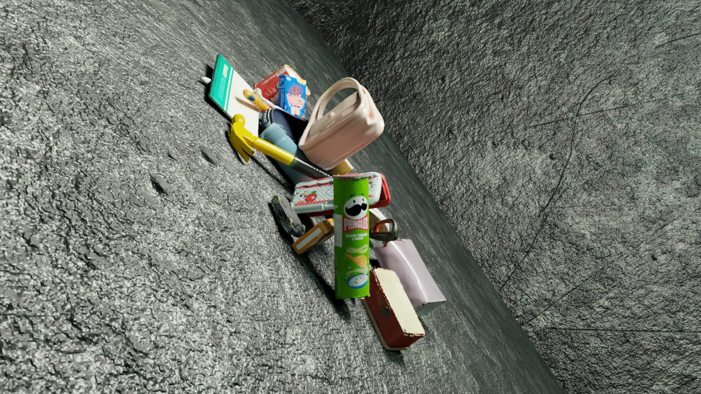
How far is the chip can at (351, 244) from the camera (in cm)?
95.9
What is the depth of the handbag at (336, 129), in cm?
120.4
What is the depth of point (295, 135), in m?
1.237
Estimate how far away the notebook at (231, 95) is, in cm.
117.3
